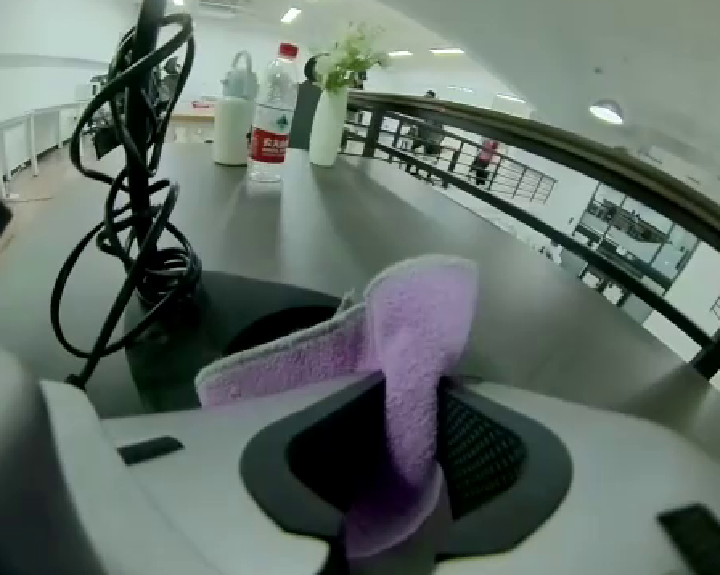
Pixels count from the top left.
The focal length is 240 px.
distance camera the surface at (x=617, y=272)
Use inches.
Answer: 13.3 inches, roughly.
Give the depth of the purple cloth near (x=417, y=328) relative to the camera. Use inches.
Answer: 3.8 inches or so.
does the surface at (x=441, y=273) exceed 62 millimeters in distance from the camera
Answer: yes
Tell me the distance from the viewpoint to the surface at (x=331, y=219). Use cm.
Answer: Its depth is about 32.5 centimeters.
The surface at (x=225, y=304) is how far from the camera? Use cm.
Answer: Its depth is about 14.8 centimeters.
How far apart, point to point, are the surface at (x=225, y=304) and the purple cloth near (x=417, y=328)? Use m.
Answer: Best guess: 0.118 meters.
